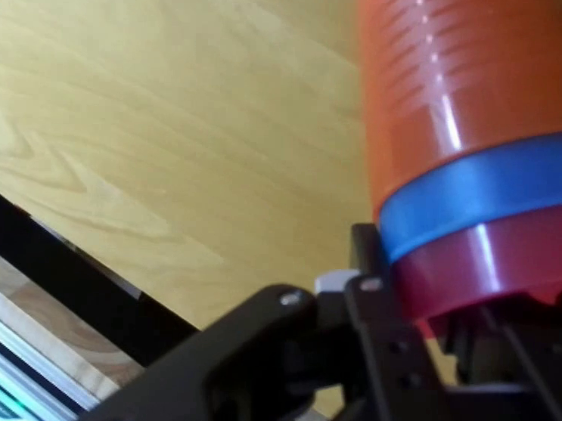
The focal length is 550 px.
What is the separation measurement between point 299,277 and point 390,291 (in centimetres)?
17.6

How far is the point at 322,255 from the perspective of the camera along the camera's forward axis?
0.285 metres

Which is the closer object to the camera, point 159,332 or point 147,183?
point 147,183

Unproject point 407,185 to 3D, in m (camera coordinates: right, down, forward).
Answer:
(0.032, -0.006, 0.138)

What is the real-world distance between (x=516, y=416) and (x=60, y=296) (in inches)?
19.46

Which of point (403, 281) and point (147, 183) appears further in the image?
point (147, 183)

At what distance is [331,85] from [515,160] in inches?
5.07

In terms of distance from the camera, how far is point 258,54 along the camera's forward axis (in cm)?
24.7

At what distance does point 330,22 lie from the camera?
0.228 m

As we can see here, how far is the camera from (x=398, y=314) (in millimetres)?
110

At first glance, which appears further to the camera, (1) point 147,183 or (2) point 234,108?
(1) point 147,183

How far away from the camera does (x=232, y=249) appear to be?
309 mm

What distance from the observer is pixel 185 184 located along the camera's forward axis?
30.0 cm

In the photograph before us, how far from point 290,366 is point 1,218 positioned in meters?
0.514

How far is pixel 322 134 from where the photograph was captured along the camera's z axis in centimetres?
25.2

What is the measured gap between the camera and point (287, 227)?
0.937 ft

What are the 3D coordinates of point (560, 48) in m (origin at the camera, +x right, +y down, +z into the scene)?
(0.070, -0.041, 0.137)

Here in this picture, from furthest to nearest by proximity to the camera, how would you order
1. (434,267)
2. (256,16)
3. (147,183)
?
(147,183) > (256,16) > (434,267)

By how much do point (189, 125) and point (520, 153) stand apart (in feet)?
0.621

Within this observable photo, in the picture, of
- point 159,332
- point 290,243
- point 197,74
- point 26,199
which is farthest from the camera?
point 159,332

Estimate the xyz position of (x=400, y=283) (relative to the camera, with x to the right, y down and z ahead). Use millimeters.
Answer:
(29, 18, 136)

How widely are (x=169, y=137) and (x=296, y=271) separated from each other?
97mm

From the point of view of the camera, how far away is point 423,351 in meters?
0.095
